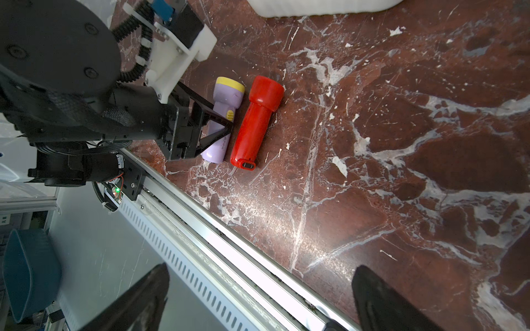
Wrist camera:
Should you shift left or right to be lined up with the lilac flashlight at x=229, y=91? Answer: left
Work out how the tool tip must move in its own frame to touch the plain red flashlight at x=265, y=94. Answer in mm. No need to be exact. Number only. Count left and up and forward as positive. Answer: -7, 57, 197
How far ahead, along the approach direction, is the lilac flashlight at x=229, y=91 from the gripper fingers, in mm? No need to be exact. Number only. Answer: 227
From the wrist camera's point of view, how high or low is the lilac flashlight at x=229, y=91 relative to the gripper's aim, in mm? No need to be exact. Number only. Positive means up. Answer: 58
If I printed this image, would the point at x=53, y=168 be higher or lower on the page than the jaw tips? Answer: higher
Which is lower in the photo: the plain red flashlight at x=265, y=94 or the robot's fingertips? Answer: the robot's fingertips
